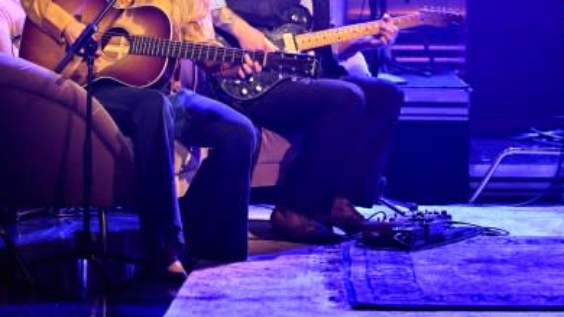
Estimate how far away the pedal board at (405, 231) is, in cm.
527.0
